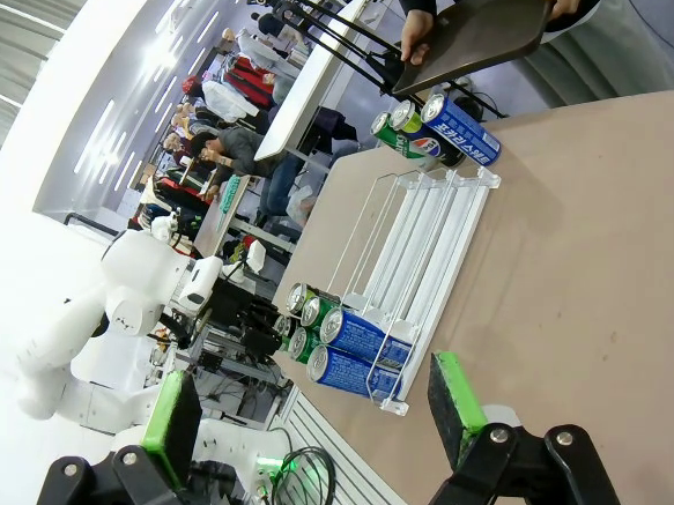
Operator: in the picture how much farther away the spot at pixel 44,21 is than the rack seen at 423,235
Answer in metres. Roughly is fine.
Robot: 2.0 m
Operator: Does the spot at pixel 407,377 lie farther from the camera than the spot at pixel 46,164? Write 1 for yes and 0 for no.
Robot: 0
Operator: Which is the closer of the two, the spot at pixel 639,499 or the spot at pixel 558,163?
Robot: the spot at pixel 639,499
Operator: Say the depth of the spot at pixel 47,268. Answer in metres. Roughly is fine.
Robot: 3.2 m
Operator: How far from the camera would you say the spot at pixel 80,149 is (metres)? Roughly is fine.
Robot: 3.5 m
